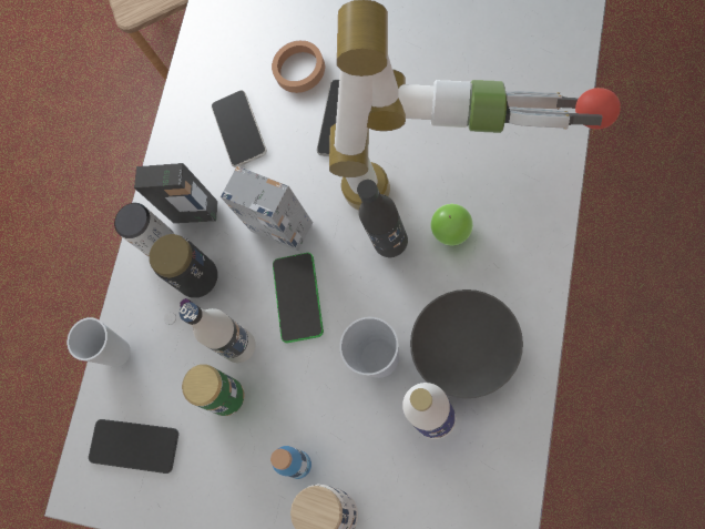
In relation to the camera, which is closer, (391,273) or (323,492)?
(323,492)

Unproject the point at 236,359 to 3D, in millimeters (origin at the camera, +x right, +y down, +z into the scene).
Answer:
(-196, 161, 1391)

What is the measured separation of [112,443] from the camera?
4.607 feet

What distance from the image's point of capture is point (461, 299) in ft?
4.372

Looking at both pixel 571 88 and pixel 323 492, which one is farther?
pixel 571 88

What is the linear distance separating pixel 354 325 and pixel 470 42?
585mm

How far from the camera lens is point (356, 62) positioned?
3.302 feet

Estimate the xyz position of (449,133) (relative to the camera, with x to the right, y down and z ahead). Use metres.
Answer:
(0.171, -0.231, 1.469)

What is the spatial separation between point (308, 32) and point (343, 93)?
52.9 cm

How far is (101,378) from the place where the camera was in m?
1.454

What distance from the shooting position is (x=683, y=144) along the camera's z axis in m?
2.343

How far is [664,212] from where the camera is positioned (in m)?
2.294

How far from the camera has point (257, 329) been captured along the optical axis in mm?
1425

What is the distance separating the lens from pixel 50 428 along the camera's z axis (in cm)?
244.9

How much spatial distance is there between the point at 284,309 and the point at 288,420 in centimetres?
18.8

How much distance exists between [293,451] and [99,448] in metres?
0.374
